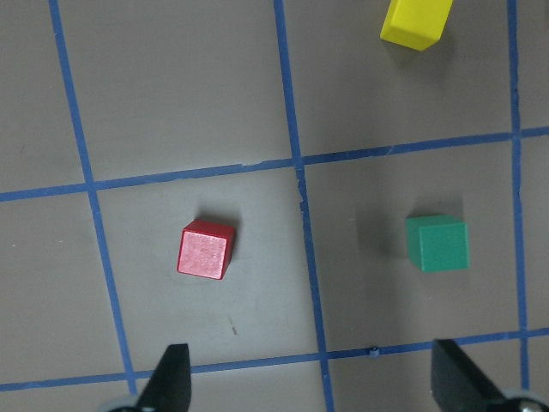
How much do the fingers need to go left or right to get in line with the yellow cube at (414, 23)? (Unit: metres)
right by 0.111

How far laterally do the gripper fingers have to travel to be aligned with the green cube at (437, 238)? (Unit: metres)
right by 0.147

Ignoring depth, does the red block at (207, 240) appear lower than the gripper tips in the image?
no

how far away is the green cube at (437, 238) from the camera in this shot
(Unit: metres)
0.398

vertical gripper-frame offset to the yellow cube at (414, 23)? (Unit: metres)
up by 0.200

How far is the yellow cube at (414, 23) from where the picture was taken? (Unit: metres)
0.360

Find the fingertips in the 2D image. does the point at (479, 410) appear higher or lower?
lower

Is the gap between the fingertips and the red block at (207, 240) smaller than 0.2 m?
no

